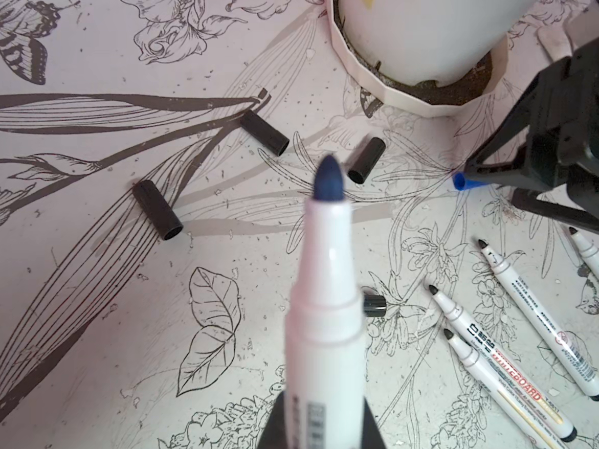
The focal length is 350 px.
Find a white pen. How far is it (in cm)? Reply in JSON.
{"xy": [327, 299], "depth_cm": 5.5}
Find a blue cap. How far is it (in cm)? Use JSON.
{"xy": [462, 181], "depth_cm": 27.1}
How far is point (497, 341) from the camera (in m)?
0.243
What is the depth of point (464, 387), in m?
0.227
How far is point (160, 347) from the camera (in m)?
0.193
